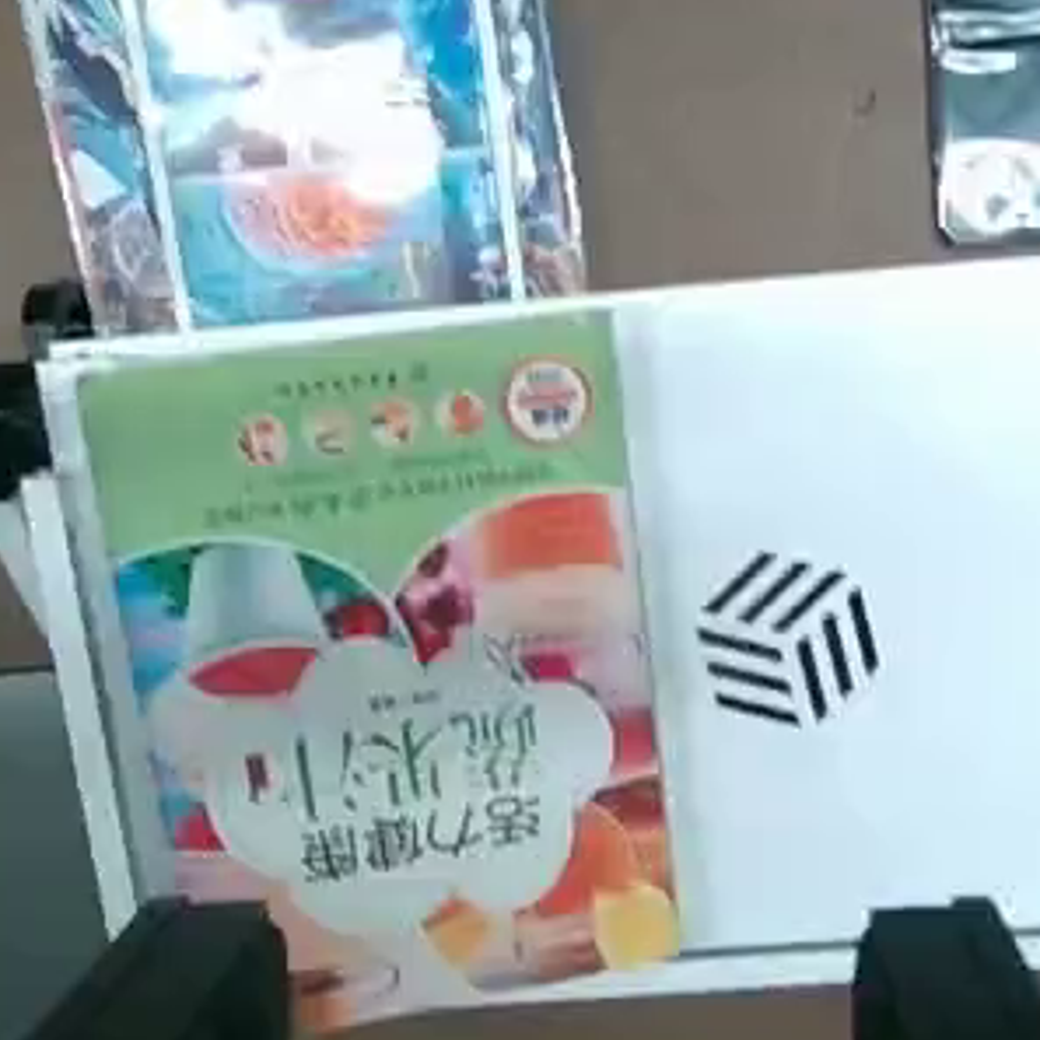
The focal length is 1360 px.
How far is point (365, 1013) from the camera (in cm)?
50.2
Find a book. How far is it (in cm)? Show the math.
Position in the image: (376, 660)
Endpoints: (340, 341), (413, 1006)
Span in pixels = √((413 − 340)² + (1006 − 341)²) = 669 px
Real span ≈ 24.6 cm
Distance = focal length × real span ÷ span in pixels = 1360 × 24.6 ÷ 669 = 50.0 cm
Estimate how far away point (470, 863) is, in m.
0.492
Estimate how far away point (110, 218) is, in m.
0.568
